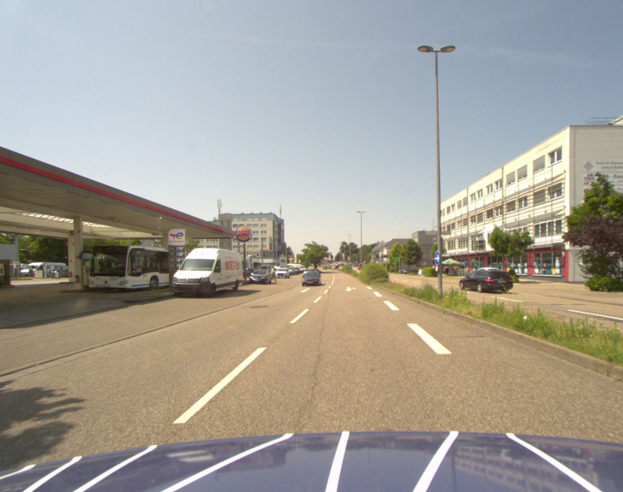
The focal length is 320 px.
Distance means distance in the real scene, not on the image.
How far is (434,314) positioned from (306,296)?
10.6 m

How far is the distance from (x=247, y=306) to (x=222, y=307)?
109 cm

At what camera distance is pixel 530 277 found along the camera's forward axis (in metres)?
32.5

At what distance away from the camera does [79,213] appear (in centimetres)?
2146

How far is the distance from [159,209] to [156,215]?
52 centimetres

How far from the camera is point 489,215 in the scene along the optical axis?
42.2 m

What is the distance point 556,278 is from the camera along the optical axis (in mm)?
28406

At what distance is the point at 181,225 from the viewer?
90.7 ft

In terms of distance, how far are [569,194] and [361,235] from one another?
89.8 feet

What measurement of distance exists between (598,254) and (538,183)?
15519 millimetres

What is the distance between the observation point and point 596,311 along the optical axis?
10933 millimetres

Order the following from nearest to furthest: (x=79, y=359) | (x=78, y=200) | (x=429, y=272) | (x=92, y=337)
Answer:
1. (x=79, y=359)
2. (x=92, y=337)
3. (x=78, y=200)
4. (x=429, y=272)

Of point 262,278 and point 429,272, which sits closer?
point 262,278

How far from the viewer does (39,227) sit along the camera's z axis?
28.8 meters

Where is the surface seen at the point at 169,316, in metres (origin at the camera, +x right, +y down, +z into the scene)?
(-4.98, 2.59, 11.99)

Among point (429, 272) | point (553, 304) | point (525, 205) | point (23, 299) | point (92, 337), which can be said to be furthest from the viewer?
point (429, 272)

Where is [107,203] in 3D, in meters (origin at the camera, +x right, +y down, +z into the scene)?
(-10.17, -2.03, 17.79)

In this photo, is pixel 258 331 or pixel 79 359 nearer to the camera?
pixel 79 359

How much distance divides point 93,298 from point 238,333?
1384 cm

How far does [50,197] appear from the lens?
16929 millimetres

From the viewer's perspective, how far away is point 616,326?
26.1 ft

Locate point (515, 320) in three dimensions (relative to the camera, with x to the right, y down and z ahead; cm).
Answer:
(476, 173, 682)

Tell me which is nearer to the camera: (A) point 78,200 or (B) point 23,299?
(A) point 78,200
